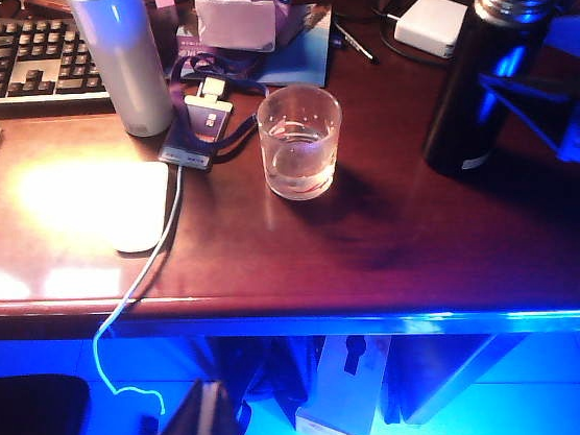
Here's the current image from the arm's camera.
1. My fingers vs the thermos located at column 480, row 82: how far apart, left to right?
Right by 19.6 cm.
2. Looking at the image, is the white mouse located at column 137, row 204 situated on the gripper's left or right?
Left.
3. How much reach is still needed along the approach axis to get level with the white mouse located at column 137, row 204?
~36.5 cm.
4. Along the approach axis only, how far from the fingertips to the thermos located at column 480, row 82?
~33.6 cm.
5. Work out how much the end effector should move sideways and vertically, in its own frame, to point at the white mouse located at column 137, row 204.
Left by 11.8 cm and down by 16.6 cm.
